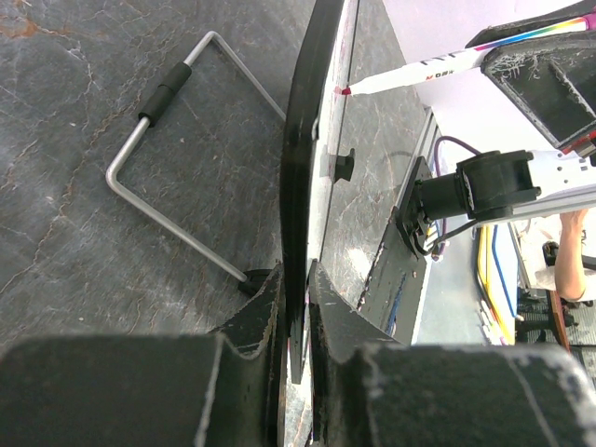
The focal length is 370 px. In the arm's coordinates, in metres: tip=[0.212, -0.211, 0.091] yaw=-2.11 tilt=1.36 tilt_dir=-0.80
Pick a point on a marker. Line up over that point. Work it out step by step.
Marker: pixel (460, 60)
Spot straight below the gripper: (177, 296)
Gap right in the picture ≈ 0.049 m
Gap up in the picture ≈ 0.107 m
Picture right, in the arm's axes = (cos(yaw), sin(yaw)) = (cos(-2.11), sin(-2.11)) = (-0.513, -0.858)
Picture up, in the arm's axes = (-sin(yaw), cos(yaw)) = (0.858, -0.513)
Move = gap right * picture right + gap up * picture up = 0.049 * (-0.513, -0.858) + 0.107 * (0.858, -0.513) = (0.067, -0.097) m
New position = tip + move = (0.212, -0.211) + (0.067, -0.097) = (0.279, -0.308) m
Distance to move = sqrt(0.067^2 + (-0.097)^2) = 0.118 m
Lined up before the move (within 0.02 m)? 0.118 >= 0.02, so no
